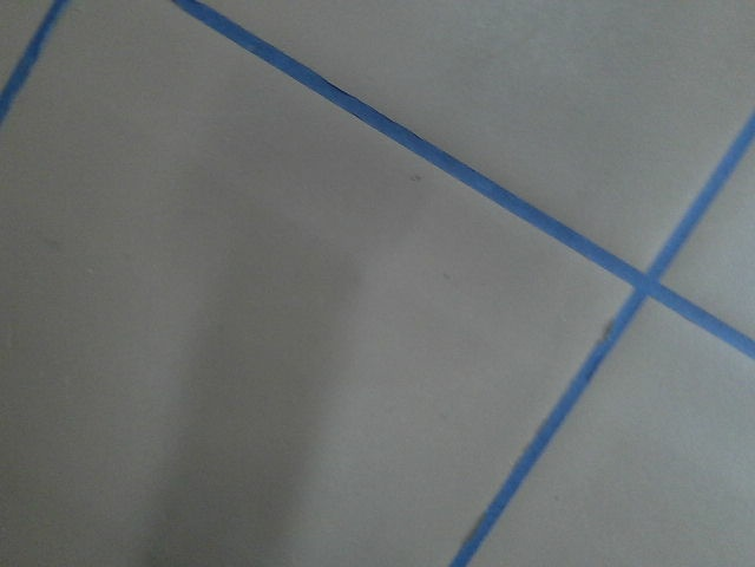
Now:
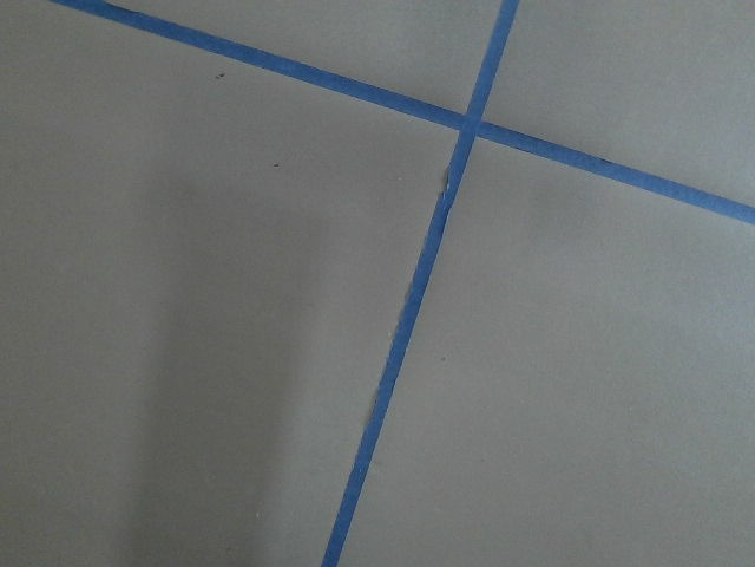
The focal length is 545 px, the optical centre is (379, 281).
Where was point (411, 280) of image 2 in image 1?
[546, 416]
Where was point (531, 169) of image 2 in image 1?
[692, 340]
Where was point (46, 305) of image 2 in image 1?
[183, 351]
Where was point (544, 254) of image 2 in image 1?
[681, 424]
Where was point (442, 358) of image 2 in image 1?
[556, 498]
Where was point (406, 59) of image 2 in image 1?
[601, 204]
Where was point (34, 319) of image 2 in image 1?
[167, 362]
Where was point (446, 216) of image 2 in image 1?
[597, 364]
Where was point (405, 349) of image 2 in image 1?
[522, 480]
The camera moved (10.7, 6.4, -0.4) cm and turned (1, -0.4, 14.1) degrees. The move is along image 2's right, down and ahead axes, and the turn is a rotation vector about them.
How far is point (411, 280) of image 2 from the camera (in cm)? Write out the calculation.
In image 1: (546, 416)
Lens distortion: small
With the camera's turn undone = (546, 416) rotated by (-1, 0.4, -14.1) degrees = (580, 381)
Parallax in x = 580 - 411 = 169 px
Pixels from centre = 580 - 379 = 201 px
Depth = (focal length * move right - pixels from centre * move ahead) / parallax = (545 * 10.7 - 201 * (-0.4)) / 169 = (5831.5 - (-80.4)) / 169 = 5911.9 / 169 = 35.0 cm
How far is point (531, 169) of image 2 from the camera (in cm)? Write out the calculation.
In image 1: (692, 340)
Lens distortion: small
With the camera's turn undone = (692, 340) rotated by (-1, 0.4, -14.1) degrees = (703, 271)
Parallax in x = 703 - 531 = 172 px
Pixels from centre = 703 - 379 = 324 px
Depth = (focal length * move right - pixels from centre * move ahead) / parallax = (545 * 10.7 - 324 * (-0.4)) / 172 = (5831.5 - (-129.6)) / 172 = 5961.1 / 172 = 34.7 cm
